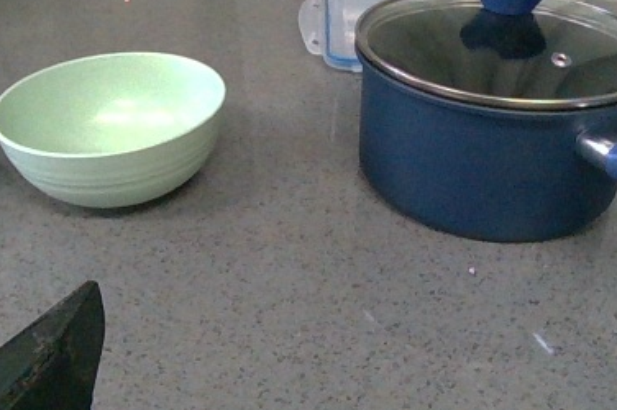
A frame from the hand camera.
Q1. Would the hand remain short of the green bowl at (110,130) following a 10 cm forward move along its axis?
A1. Yep

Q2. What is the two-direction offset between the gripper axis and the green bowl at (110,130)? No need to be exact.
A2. 14 cm to the left and 13 cm down

